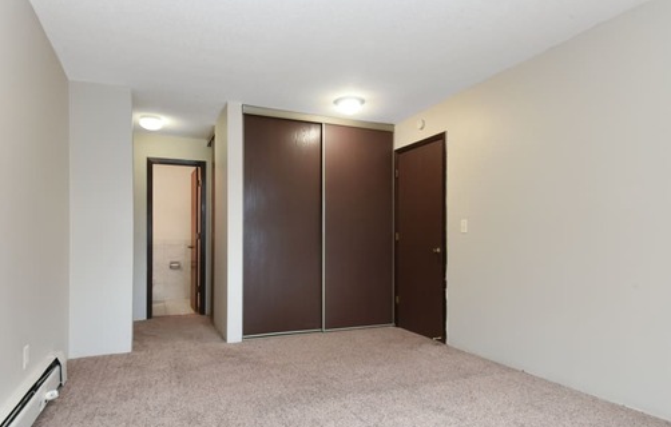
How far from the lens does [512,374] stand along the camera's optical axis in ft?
10.2

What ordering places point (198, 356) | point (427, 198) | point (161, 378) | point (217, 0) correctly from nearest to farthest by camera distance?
1. point (217, 0)
2. point (161, 378)
3. point (198, 356)
4. point (427, 198)

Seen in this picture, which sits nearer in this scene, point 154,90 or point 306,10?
point 306,10

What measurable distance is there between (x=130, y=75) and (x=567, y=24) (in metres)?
3.31

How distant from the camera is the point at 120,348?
137 inches

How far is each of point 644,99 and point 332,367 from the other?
2774mm

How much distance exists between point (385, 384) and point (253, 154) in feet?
8.58

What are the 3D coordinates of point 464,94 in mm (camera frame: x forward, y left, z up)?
(3909, -1208, 1119)

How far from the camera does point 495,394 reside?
2.68 m

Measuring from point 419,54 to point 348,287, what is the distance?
2586 millimetres

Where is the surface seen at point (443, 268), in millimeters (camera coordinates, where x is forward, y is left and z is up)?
(4084, -1078, -567)

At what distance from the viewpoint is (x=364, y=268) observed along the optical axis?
4712mm

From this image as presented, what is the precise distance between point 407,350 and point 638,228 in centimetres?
208

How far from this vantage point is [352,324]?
4.60 metres

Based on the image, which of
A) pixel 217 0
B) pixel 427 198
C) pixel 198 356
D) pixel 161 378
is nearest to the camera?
pixel 217 0

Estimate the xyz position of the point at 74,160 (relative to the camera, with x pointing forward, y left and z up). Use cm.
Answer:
(341, 226, 45)

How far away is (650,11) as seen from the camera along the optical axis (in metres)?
2.52

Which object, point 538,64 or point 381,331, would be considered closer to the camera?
point 538,64

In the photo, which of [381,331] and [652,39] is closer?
[652,39]

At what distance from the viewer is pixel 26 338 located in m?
2.17

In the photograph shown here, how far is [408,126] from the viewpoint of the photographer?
471cm

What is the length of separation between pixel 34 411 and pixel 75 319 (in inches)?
57.8

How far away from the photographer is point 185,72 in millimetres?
3363
